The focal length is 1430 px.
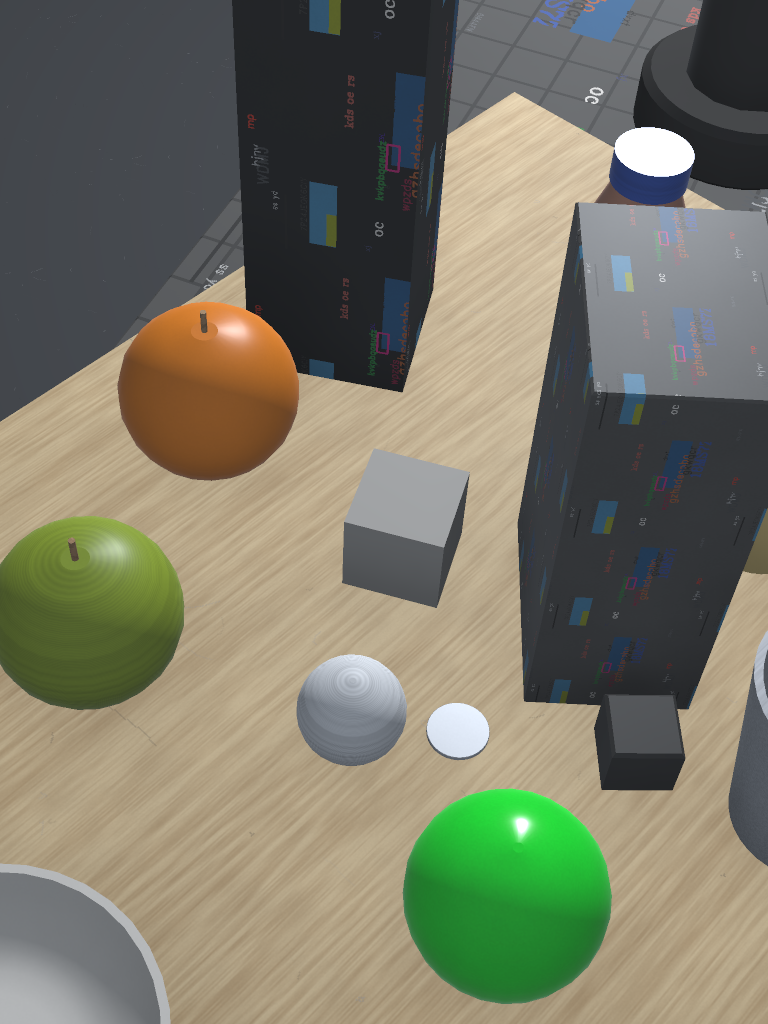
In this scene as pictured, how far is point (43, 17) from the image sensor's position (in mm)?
2146

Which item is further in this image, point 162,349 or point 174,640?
point 162,349

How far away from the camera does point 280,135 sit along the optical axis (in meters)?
0.550

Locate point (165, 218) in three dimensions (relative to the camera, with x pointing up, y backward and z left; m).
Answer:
(0.383, -1.867, 0.285)

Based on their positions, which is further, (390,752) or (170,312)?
(170,312)

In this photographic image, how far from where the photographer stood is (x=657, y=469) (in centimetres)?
43.8

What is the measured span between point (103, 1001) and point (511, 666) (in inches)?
7.68

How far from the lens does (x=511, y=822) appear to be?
0.441m

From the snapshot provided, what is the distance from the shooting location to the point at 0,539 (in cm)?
58.4

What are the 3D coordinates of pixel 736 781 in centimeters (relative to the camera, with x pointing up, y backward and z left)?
(-9.4, -50.0, -12.3)

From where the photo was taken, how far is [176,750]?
0.526 meters

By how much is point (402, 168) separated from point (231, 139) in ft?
4.902

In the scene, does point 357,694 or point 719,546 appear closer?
point 719,546

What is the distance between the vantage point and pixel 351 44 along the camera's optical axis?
0.513 m

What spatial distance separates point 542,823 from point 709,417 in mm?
134

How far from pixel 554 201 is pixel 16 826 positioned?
41.6cm

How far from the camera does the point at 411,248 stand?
57.9cm
